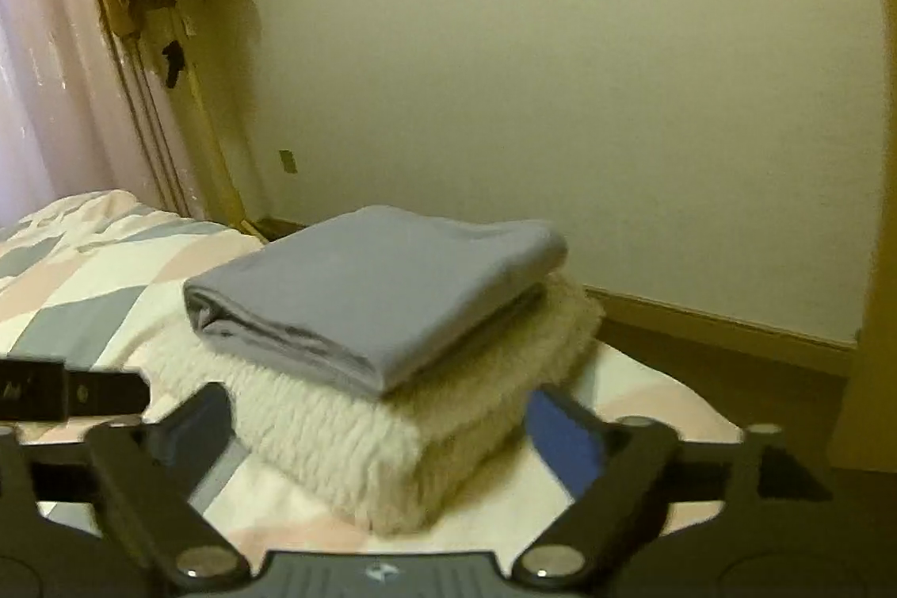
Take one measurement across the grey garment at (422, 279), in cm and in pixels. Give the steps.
Physical size: about 20.9 cm
Opposite edges: (239, 355), (551, 227)
Apparent size = sqrt((551 - 239)^2 + (355 - 227)^2) = 337 px
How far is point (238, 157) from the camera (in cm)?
226.2
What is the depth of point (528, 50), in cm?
126.2
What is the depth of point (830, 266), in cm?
96.5
